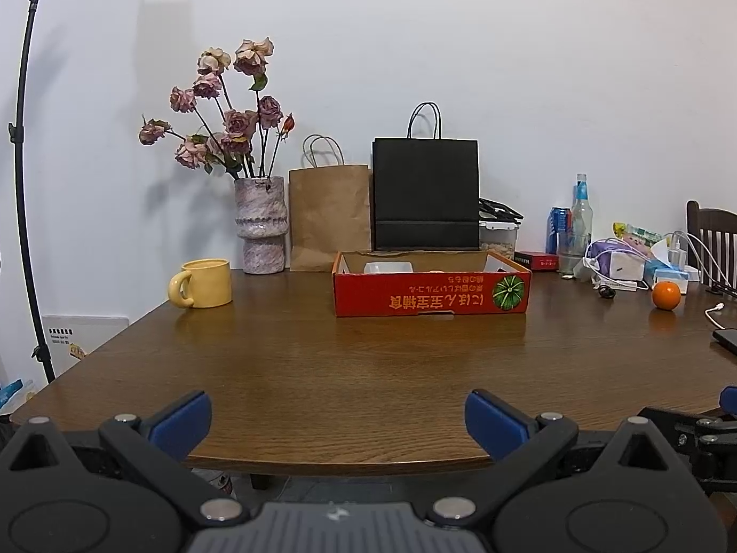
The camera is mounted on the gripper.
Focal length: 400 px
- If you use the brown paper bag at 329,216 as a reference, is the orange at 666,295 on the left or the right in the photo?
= right
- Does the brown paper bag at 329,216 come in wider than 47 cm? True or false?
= false
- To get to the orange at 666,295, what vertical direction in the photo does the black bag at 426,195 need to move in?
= down
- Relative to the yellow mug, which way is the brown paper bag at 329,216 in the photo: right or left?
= right
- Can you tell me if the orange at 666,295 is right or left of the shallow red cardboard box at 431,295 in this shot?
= right
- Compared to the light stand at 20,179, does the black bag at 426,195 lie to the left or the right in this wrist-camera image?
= right
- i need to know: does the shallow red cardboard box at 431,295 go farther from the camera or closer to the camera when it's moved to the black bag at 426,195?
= farther
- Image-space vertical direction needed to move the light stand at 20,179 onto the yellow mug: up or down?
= down
